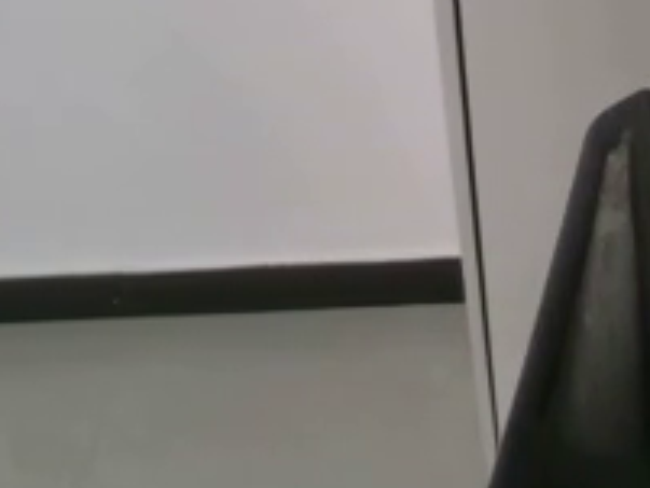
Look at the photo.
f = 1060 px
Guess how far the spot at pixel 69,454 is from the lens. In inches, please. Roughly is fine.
Around 46 in.

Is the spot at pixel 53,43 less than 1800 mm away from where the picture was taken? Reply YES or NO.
YES.

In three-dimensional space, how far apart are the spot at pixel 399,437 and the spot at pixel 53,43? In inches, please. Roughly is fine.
Around 19 in.

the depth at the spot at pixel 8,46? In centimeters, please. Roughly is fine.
Around 97 cm.

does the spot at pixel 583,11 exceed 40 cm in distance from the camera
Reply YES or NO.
YES.

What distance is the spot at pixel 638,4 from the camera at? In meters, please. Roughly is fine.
Around 0.51 m.

